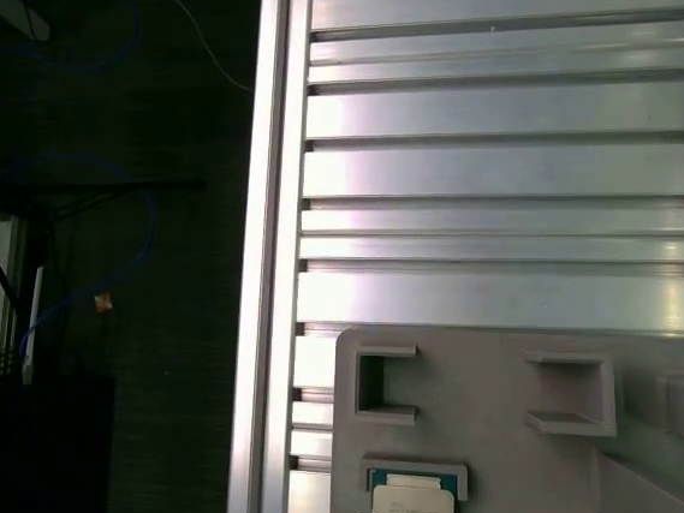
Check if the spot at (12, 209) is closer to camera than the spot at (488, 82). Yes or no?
No.

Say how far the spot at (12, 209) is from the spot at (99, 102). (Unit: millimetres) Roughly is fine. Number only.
320

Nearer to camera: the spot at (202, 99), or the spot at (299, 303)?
spot at (299, 303)

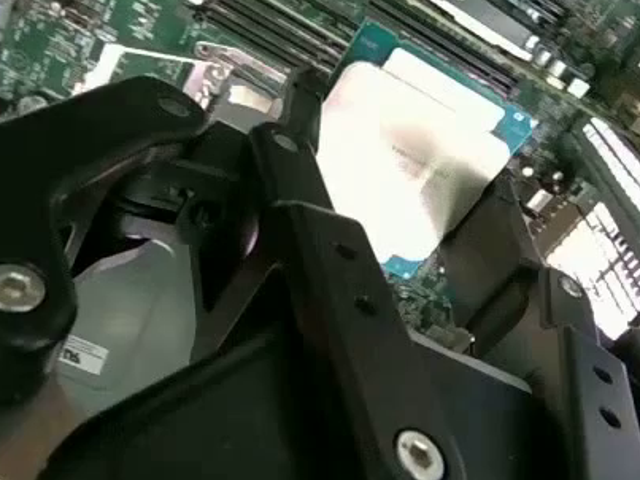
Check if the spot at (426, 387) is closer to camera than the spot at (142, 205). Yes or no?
Yes.

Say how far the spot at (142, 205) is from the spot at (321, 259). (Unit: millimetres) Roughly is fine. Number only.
38

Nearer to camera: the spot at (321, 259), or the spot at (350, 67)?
spot at (321, 259)

